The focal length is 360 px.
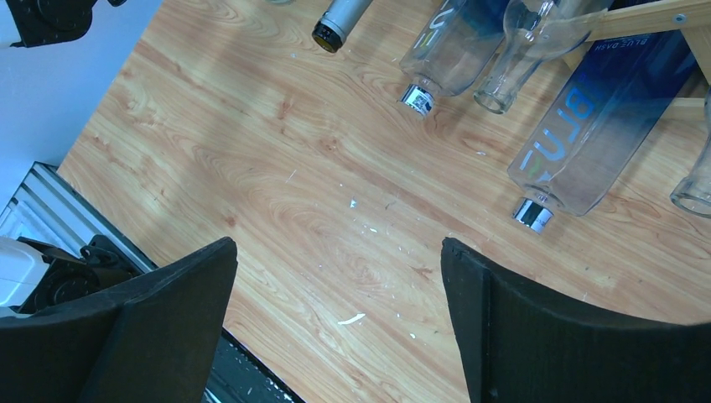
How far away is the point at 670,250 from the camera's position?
0.344 meters

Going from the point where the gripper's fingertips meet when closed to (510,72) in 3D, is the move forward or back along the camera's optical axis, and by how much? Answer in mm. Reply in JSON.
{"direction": "forward", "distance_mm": 124}

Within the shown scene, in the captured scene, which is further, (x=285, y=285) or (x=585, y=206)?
(x=285, y=285)

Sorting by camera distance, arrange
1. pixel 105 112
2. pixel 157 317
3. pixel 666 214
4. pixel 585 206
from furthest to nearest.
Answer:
pixel 105 112, pixel 666 214, pixel 585 206, pixel 157 317

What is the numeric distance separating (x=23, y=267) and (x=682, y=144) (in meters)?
0.667

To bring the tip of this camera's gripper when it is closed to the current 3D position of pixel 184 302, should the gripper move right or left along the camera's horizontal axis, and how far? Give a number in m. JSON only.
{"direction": "left", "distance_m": 0.042}

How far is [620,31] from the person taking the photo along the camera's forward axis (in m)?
0.274

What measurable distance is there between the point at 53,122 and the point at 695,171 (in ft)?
2.726

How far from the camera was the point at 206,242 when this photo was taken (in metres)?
0.495

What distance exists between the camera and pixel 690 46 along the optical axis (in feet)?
0.847

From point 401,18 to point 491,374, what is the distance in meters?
0.471

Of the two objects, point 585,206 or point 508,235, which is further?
point 508,235

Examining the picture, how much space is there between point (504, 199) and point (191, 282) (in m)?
0.361

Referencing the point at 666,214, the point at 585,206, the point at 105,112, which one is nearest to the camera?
the point at 585,206

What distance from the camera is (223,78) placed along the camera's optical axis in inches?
21.15

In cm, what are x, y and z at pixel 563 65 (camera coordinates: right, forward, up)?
(23.9, 40.3, 15.0)

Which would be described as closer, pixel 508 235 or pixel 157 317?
pixel 157 317

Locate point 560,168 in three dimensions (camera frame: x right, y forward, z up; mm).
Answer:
(176, 302, 26)

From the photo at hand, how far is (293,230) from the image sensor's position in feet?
1.513

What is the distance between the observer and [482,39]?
1.123 feet

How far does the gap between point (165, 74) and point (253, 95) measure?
0.175 meters

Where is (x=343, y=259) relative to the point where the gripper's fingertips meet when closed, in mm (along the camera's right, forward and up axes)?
(-4, 286, -53)

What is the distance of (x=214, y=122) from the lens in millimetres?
527

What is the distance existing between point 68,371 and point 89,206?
0.632m

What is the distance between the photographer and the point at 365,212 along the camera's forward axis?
43.8cm

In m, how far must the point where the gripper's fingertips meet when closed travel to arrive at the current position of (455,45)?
0.267

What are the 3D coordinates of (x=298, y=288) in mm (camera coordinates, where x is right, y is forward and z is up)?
(-67, 445, -110)
